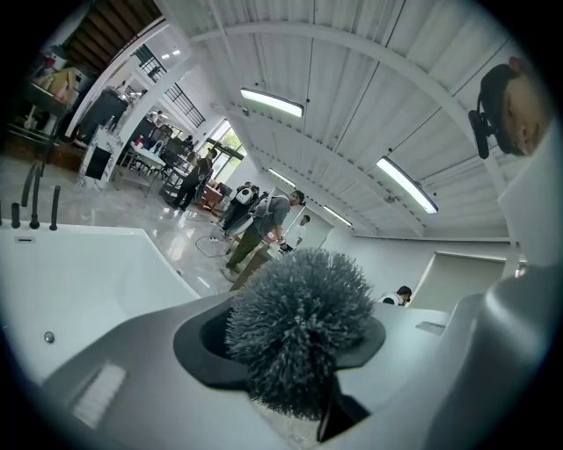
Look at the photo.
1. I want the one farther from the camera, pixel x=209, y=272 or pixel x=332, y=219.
Pixel x=332, y=219
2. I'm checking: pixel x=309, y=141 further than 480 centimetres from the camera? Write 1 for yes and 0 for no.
0
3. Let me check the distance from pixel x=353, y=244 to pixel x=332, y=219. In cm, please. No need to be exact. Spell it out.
One hundred twenty-nine centimetres
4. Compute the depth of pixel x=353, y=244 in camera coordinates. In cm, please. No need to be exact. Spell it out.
Four hundred forty-four centimetres
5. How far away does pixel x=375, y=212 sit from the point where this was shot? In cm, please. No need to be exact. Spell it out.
Three hundred seventeen centimetres
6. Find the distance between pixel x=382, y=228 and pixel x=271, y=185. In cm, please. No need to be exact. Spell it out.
Three hundred ninety-five centimetres
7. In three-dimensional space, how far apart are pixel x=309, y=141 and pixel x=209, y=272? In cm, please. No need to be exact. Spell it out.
Two hundred eighty-eight centimetres
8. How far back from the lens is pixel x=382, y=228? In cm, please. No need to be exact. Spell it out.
Three hundred sixty-two centimetres
